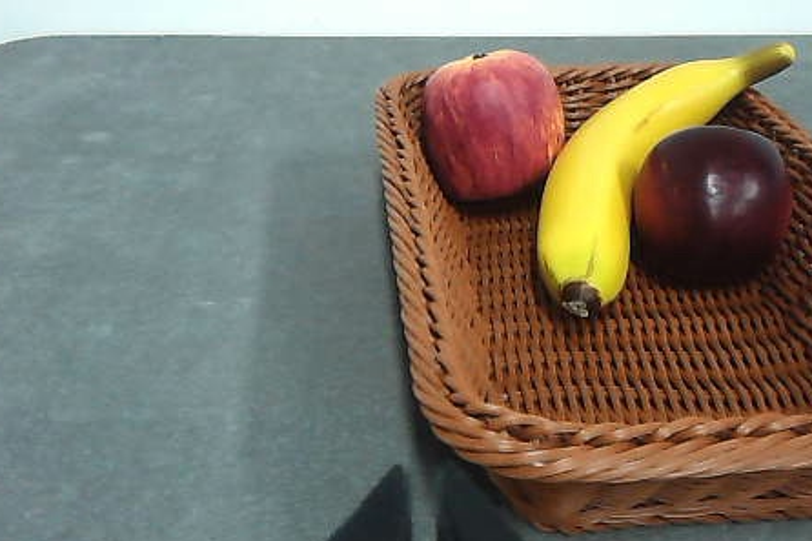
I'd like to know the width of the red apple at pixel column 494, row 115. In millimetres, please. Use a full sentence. The width across the red apple at pixel column 494, row 115 works out to 67 millimetres.
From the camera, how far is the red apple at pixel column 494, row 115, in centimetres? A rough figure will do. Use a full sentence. The red apple at pixel column 494, row 115 appears at a camera distance of 38 centimetres.
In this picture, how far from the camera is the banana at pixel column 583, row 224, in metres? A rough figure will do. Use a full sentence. From the lens, the banana at pixel column 583, row 224 is about 0.34 metres away.
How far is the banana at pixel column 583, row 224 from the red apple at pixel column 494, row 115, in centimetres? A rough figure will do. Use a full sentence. A straight line from the banana at pixel column 583, row 224 to the red apple at pixel column 494, row 115 would be 8 centimetres long.
